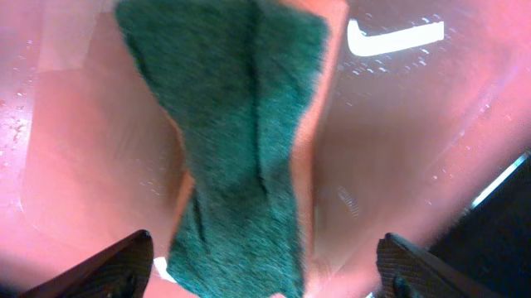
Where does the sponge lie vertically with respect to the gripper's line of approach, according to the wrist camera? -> 6.5 centimetres up
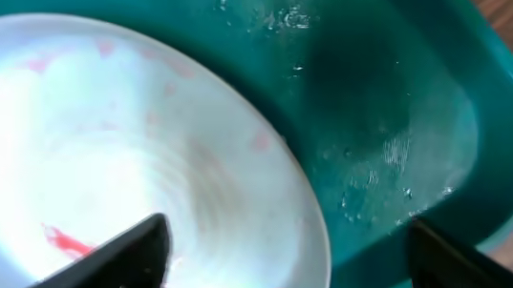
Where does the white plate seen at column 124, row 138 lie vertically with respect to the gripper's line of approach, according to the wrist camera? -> 0.9 centimetres up
